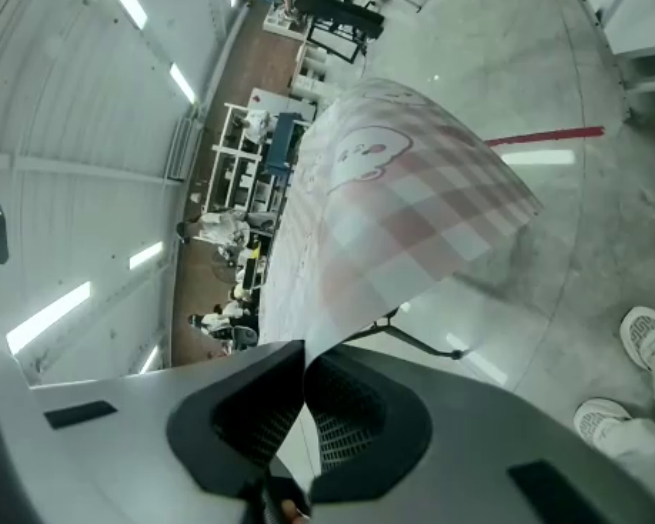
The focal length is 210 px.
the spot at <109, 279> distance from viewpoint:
192 centimeters.
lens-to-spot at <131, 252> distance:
225 centimeters.
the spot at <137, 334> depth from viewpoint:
262 centimeters.
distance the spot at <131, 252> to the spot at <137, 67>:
235 centimeters.
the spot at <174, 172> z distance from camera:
269 centimeters.
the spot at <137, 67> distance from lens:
124 centimeters.
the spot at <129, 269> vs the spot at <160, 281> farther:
The spot at <160, 281>.
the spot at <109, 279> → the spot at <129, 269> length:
36 centimeters.
